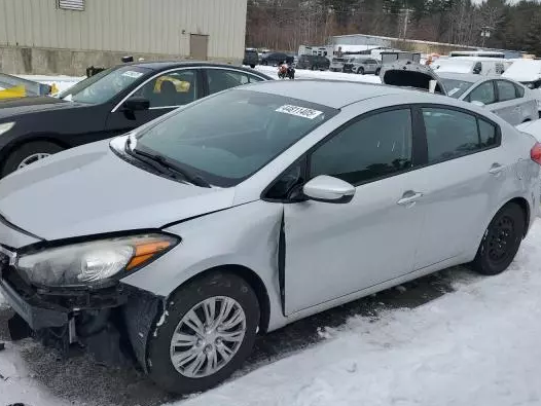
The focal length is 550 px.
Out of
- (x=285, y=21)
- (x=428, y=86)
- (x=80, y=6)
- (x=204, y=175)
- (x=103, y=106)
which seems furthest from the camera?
(x=285, y=21)

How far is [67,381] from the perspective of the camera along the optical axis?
2890mm

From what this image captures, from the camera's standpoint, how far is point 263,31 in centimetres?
7348

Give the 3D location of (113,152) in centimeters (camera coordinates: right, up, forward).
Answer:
(-103, 33, 362)

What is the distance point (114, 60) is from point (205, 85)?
63.9 ft

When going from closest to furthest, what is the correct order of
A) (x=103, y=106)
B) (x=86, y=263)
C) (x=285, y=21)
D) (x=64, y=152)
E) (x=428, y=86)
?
1. (x=86, y=263)
2. (x=64, y=152)
3. (x=103, y=106)
4. (x=428, y=86)
5. (x=285, y=21)

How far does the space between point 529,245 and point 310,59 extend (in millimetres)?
39593

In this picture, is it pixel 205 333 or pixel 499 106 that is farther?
pixel 499 106

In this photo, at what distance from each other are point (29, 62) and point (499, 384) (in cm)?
2310

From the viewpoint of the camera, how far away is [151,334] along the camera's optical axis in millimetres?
2640

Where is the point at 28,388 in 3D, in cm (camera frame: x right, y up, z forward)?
(-124, -95, 279)

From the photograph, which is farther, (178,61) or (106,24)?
(106,24)

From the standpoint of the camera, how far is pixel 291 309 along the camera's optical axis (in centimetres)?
318

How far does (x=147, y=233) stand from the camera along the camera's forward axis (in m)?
2.64

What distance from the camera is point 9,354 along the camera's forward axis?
3077mm

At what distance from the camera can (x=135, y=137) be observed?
12.7 feet

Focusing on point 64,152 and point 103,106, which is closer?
point 64,152

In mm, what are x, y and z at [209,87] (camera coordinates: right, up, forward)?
(-714, 1343, 6420)

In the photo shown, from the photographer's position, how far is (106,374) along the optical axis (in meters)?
2.98

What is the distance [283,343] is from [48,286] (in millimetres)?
1511

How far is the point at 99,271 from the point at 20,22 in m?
22.5

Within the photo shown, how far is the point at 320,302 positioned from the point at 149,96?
3637 millimetres

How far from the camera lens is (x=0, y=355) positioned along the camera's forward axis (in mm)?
3057
